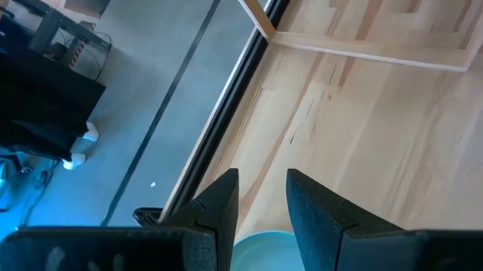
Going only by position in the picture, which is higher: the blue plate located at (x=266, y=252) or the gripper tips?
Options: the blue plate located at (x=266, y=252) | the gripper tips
the gripper tips
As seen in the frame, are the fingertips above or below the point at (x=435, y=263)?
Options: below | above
above
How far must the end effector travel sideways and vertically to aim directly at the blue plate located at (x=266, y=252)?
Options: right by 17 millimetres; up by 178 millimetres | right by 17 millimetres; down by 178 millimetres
right by 17 millimetres; down by 178 millimetres
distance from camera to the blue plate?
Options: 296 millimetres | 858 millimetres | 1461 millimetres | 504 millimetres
296 millimetres
